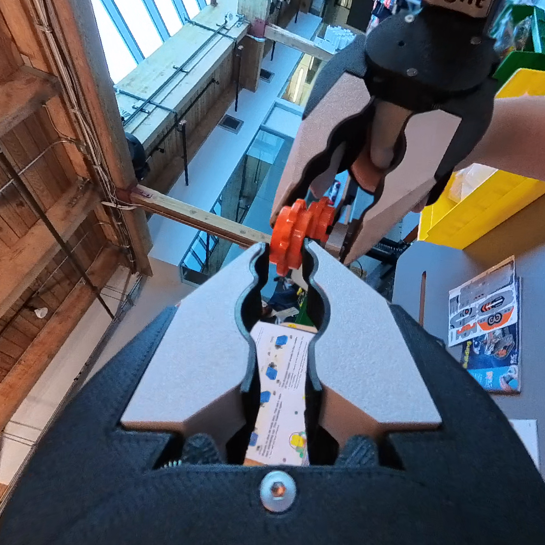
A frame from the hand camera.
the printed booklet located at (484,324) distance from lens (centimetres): 53.0
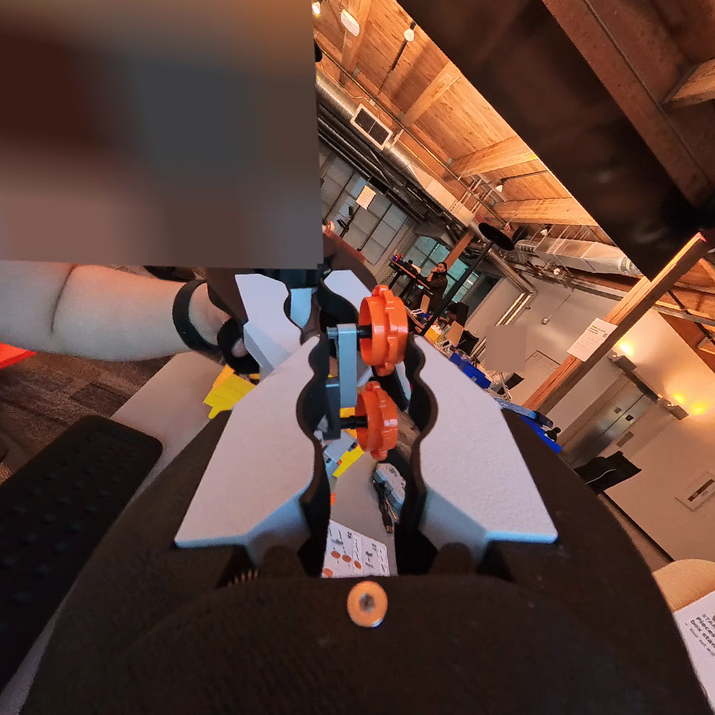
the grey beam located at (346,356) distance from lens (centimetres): 14.7
